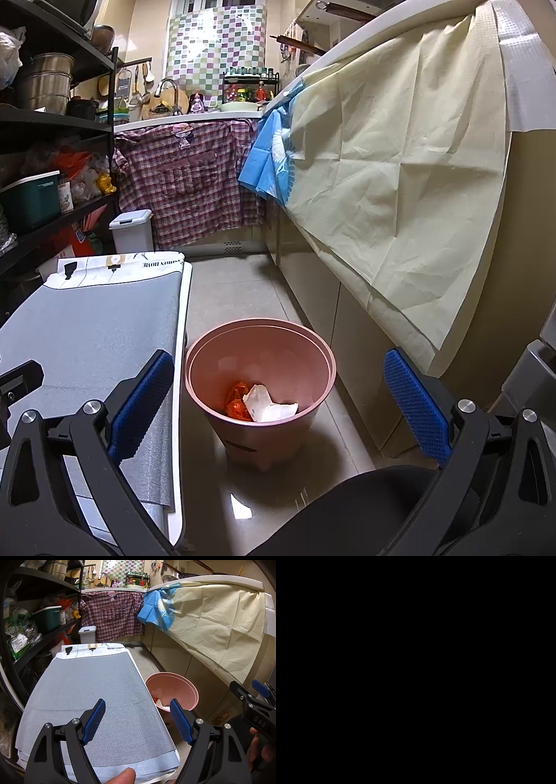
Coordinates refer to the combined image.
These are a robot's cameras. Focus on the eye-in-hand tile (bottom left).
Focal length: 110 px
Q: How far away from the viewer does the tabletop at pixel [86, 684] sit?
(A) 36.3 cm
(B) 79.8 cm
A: (A) 36.3 cm
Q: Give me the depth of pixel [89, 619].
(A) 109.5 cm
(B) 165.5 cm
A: (A) 109.5 cm
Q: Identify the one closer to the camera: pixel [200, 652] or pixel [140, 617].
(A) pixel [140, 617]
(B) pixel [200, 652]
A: (B) pixel [200, 652]
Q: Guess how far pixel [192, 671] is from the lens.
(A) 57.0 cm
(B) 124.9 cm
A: (A) 57.0 cm
